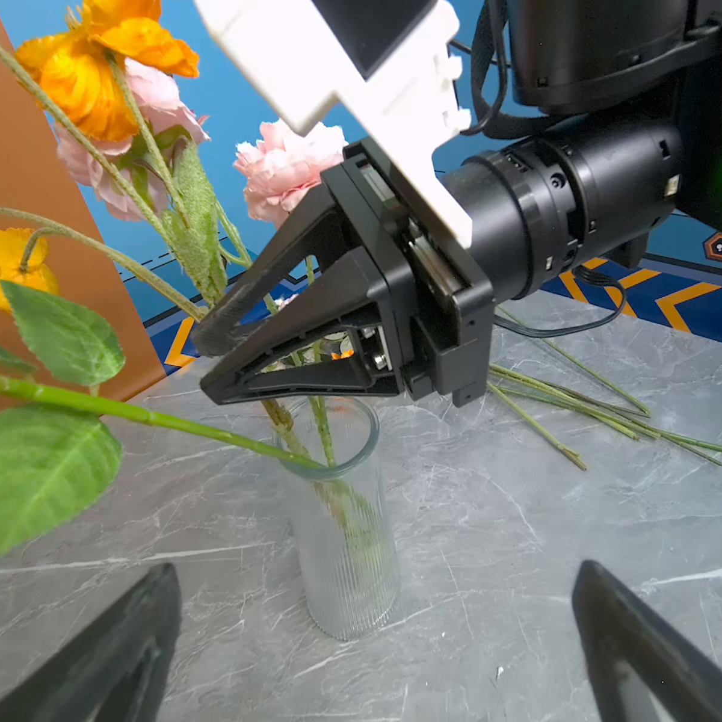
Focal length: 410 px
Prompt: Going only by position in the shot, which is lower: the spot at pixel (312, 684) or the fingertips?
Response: the spot at pixel (312, 684)

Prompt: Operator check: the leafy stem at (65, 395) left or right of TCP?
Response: left

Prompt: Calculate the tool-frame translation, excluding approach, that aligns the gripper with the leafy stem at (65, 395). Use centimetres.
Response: 9.5 to the left and 2.0 up

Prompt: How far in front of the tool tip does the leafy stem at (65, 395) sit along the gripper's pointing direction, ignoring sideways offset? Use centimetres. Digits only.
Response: 4.6

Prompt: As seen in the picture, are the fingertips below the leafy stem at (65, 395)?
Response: yes

